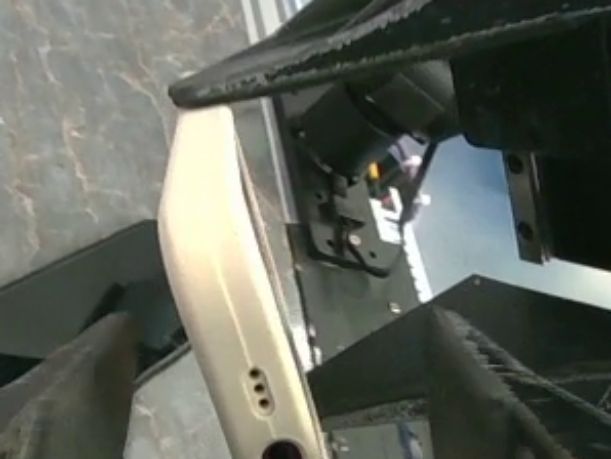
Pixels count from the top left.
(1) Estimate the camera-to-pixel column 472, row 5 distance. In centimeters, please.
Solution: 14.6 centimeters.
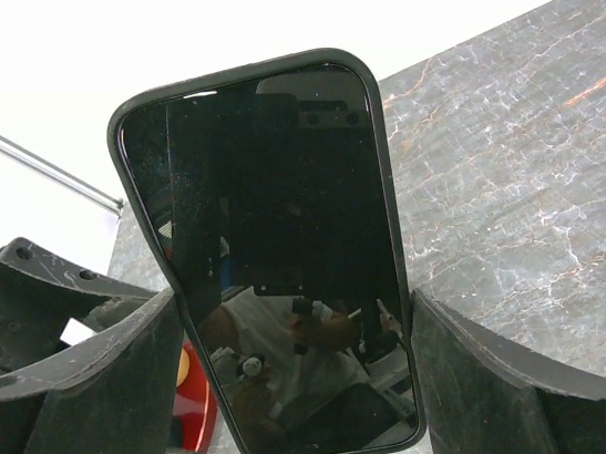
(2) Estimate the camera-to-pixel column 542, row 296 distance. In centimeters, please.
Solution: 40.0 centimeters.
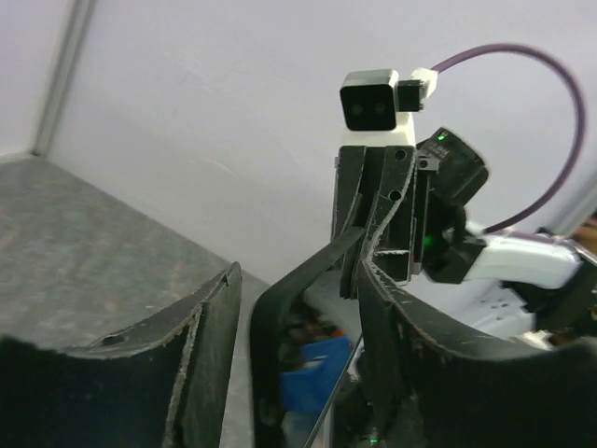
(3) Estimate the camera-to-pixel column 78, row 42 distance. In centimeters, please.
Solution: 69.6 centimeters.
